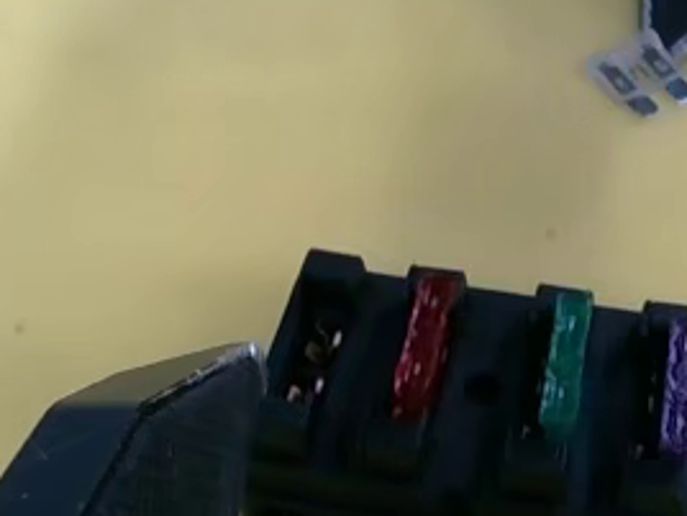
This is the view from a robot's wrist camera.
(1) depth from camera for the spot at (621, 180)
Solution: ~18 cm.
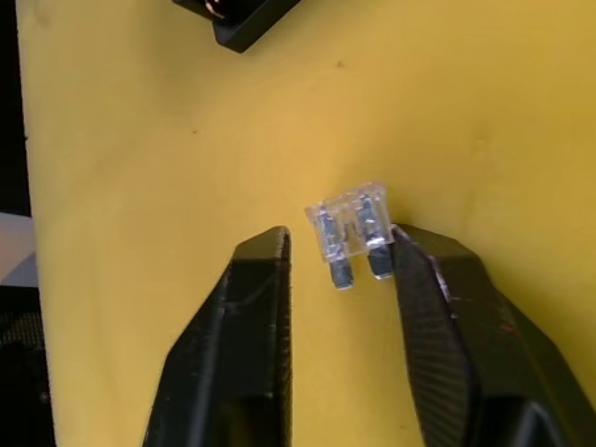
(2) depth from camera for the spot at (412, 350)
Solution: ~9 cm.
